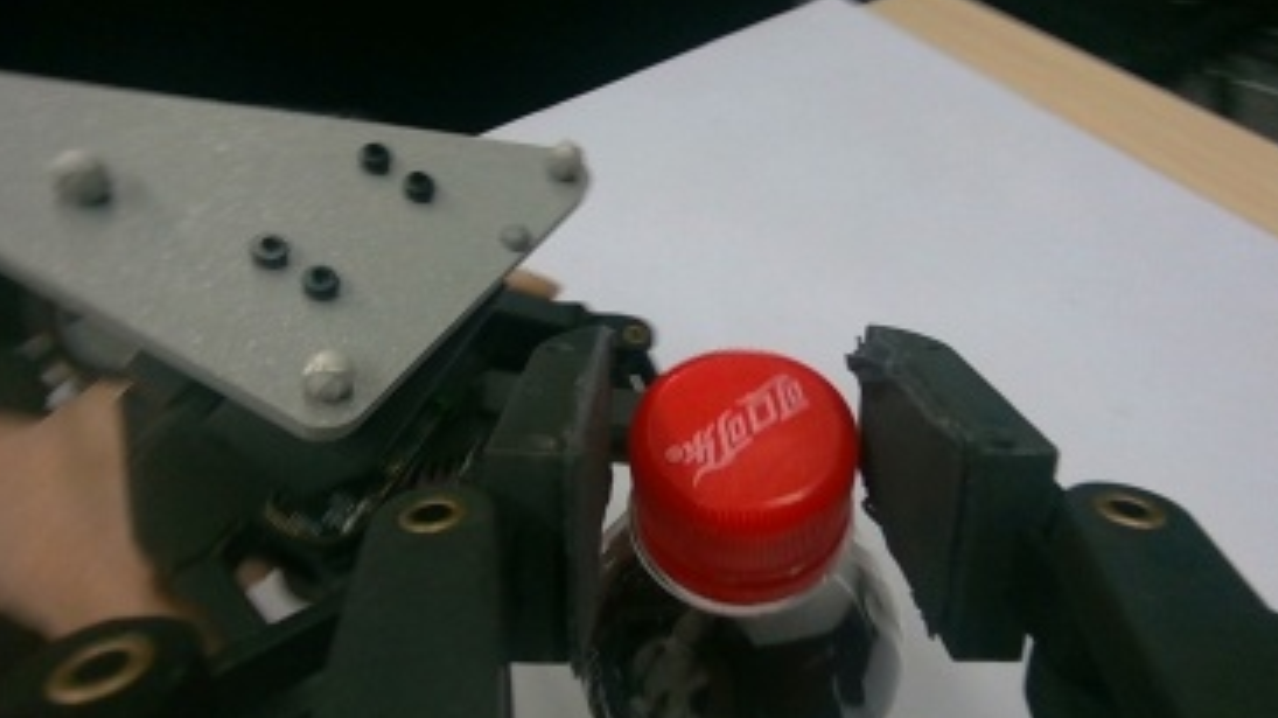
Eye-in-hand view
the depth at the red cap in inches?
4.5 in.

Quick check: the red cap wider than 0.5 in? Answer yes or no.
Yes.

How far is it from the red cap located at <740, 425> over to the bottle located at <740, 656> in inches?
1.6 in.

